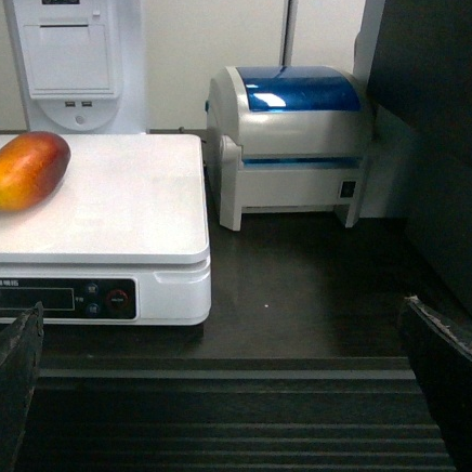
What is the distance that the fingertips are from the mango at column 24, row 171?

32.4 cm

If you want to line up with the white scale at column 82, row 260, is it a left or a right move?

Left

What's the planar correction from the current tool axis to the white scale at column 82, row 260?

8.7 cm to the left / 13.2 cm down

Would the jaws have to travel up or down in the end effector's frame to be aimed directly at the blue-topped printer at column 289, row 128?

Down

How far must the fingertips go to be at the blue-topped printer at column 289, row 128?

41.2 cm

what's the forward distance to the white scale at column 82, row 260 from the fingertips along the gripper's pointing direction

20.9 cm

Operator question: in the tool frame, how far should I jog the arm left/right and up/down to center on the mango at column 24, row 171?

14.7 cm to the left / 8.5 cm down

